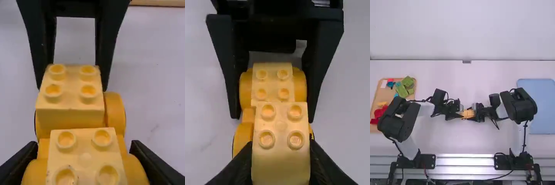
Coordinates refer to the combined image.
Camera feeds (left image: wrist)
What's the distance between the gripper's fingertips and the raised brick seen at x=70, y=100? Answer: roughly 0.038 m
